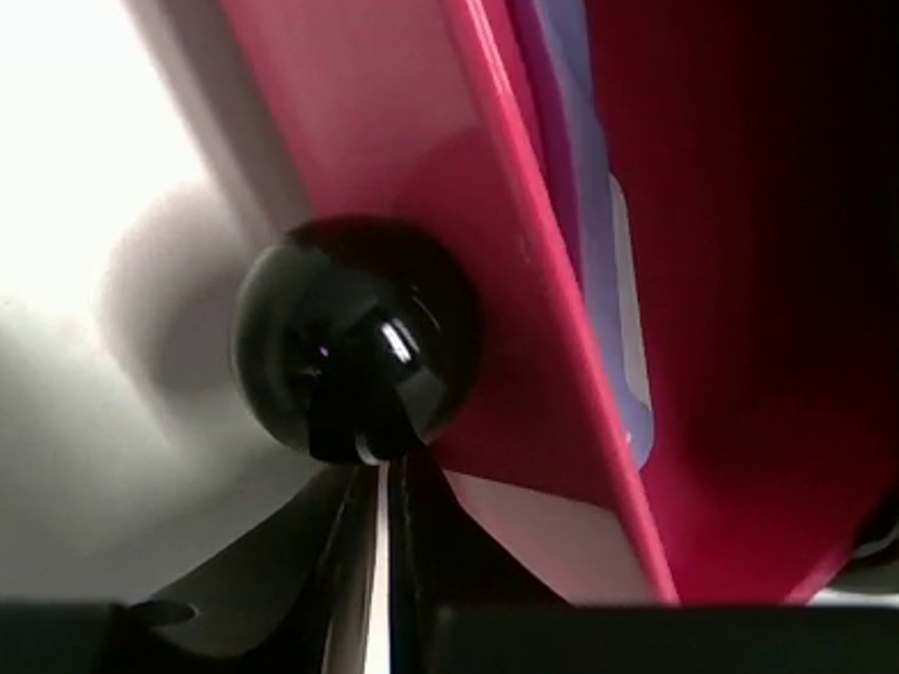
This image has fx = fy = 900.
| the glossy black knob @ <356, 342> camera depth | 9.7 centimetres |
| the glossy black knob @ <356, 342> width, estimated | 2.8 centimetres |
